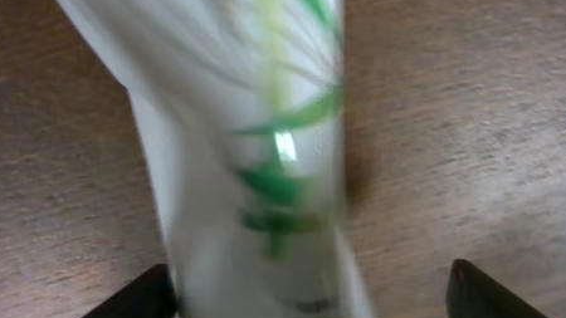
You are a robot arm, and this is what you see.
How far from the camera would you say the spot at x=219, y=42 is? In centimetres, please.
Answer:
8.6 centimetres.
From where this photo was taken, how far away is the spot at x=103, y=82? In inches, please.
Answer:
Depth: 3.8 inches.
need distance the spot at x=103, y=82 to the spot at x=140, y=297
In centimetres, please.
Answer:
Just about 4.9 centimetres.
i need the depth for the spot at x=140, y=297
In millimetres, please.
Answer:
Close to 82 millimetres.
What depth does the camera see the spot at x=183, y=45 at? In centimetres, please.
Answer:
It's 8.6 centimetres away.
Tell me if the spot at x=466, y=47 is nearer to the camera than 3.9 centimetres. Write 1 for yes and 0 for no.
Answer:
0
